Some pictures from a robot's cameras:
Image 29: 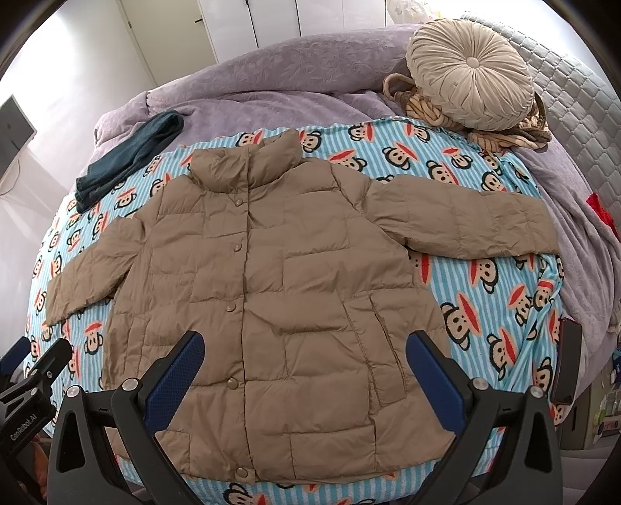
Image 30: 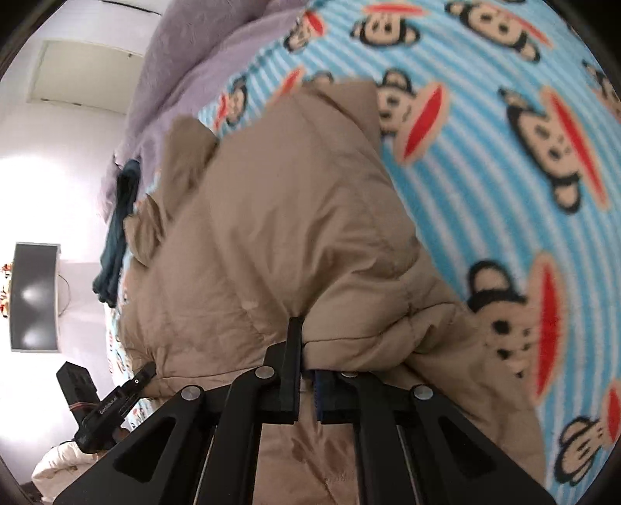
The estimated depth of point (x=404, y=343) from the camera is 8 centimetres.
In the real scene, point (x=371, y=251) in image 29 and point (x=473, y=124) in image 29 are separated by 52 centimetres, point to point.
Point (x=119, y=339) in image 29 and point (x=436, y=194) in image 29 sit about 67 centimetres from each other.
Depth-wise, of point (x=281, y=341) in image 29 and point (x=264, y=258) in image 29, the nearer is point (x=281, y=341) in image 29.
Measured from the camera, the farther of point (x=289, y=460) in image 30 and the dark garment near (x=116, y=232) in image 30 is the dark garment near (x=116, y=232) in image 30.
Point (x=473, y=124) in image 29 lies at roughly 45 centimetres from the camera.
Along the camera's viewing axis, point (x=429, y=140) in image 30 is 12 centimetres out.
